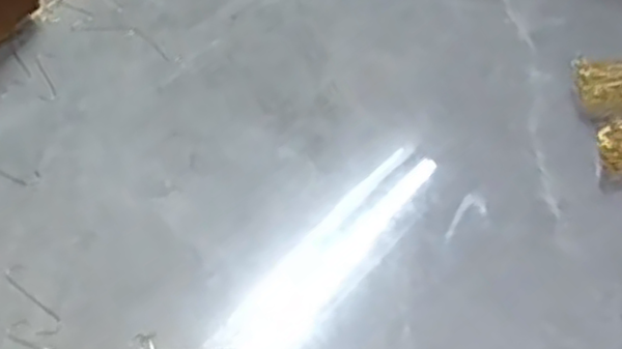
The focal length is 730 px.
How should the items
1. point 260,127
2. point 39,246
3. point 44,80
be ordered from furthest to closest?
point 44,80 > point 260,127 > point 39,246

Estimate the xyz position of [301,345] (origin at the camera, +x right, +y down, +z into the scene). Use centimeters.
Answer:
(-0.6, 9.9, 42.4)

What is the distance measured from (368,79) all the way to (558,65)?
0.149 m

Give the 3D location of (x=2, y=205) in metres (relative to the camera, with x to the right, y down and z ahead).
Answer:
(-0.217, 0.022, 0.513)

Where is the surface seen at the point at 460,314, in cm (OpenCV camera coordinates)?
(8.9, 8.3, 43.5)

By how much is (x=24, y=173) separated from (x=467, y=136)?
32.4cm

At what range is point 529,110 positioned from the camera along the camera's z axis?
55.3 centimetres

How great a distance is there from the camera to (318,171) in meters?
0.520

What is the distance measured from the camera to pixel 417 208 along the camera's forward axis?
0.487m

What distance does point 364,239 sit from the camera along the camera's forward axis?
18.56 inches

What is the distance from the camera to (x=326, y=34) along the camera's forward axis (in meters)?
0.638

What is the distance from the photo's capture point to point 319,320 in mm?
436

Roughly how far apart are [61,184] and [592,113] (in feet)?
1.285

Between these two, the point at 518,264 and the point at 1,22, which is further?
the point at 1,22

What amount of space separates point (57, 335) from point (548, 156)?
1.137 ft

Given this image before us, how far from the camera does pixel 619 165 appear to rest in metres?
0.495

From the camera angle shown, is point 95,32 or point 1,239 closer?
point 1,239

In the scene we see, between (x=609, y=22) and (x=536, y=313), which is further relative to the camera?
(x=609, y=22)

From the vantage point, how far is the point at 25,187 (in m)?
0.522

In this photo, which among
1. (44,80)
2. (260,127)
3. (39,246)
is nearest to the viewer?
(39,246)

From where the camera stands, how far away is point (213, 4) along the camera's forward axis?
26.76 inches

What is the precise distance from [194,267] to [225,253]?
0.022m
